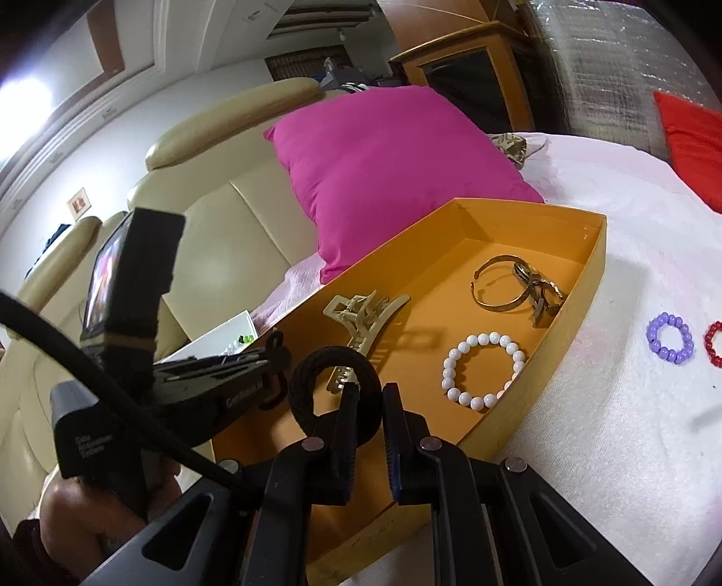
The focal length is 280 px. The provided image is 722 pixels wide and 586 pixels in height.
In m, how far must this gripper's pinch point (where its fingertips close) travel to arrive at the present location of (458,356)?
0.102

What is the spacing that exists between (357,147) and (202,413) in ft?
1.286

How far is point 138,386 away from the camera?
7.7cm

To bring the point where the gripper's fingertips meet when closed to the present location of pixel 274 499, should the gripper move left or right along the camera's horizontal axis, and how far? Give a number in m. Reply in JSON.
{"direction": "left", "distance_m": 0.023}

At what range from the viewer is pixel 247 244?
0.436m

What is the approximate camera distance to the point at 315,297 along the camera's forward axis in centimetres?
26.5

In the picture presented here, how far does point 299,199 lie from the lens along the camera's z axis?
40.6 centimetres

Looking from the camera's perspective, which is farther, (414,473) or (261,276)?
(261,276)

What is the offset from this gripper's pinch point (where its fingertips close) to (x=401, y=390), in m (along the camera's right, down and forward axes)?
(0.027, 0.020, 0.078)

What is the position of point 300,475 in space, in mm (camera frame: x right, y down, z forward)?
(-17, 42, 64)

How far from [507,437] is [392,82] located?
207.70 inches

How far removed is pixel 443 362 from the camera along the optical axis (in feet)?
0.666

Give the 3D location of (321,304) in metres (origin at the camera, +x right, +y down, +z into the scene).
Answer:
(-0.044, -0.012, 0.269)

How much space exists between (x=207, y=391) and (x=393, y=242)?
24.4 cm

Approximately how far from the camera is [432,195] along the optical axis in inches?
13.74

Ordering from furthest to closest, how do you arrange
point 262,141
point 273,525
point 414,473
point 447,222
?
point 262,141 → point 447,222 → point 414,473 → point 273,525

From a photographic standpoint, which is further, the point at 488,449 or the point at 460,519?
the point at 488,449

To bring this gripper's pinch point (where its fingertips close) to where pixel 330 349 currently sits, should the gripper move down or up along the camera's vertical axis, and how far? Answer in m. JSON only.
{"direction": "up", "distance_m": 0.022}

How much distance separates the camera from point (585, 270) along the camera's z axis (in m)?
0.142

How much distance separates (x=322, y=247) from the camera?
0.396 metres

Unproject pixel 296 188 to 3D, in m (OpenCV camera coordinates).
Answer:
(-0.108, -0.203, 0.394)

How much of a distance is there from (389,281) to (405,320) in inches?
2.24

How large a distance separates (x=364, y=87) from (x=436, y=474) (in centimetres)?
100.1

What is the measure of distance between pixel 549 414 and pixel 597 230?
18.2 cm

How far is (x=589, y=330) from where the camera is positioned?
171mm

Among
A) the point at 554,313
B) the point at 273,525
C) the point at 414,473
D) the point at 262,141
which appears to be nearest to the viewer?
the point at 273,525

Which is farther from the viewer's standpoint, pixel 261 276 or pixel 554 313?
pixel 261 276
